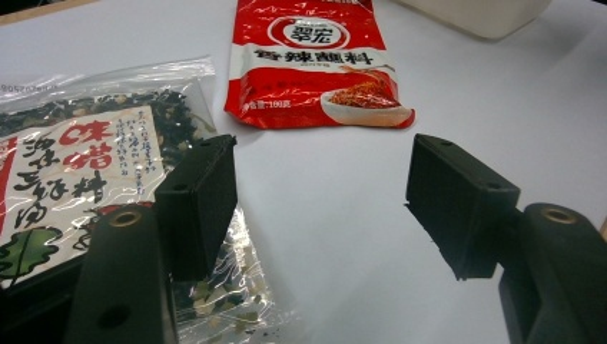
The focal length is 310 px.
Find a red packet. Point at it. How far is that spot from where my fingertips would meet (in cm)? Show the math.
Where the fingertips would meet: pixel (317, 158), depth: about 10.8 cm
Red packet: pixel (315, 65), depth: about 27.8 cm
Forward = object depth - fingertip depth = 27.8 - 10.8 = 17.0 cm
Right of the fingertips: about 0.6 cm
Down from the fingertips: about -9.1 cm
Total distance = sqrt(forward^2 + right^2 + down^2) = sqrt(17.0^2 + 0.6^2 + (-9.1)^2) = 19.3 cm
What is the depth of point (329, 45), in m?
0.32
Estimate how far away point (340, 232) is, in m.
0.19
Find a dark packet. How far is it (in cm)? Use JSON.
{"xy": [73, 172], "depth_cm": 17.9}
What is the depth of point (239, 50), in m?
0.30
